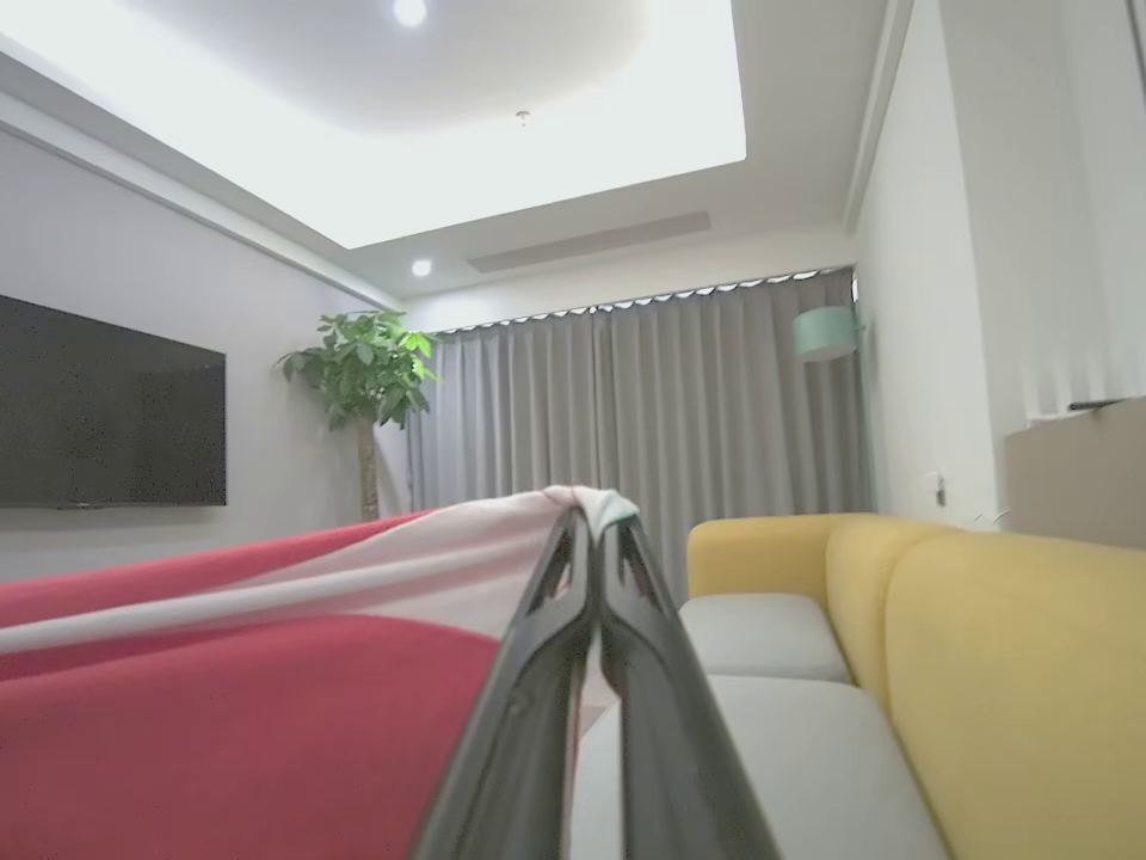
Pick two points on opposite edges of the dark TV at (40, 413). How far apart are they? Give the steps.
Physical size ≈ 70.3 cm
Edge pixels: (40, 508), (41, 306)
Size in pixels = √((41 − 40)² + (508 − 306)²) = 202 px
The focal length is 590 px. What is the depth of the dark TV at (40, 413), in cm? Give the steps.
Depth = focal length × physical size / size in pixels = 590 × 70.3 / 202 = 205.3 cm
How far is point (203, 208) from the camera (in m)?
2.667
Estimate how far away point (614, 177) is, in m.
2.869
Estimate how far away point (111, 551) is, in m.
2.237
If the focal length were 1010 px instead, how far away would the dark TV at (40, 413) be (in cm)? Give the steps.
Depth = focal length × physical size / size in pixels = 1010 × 70.3 / 202 = 351.5 cm
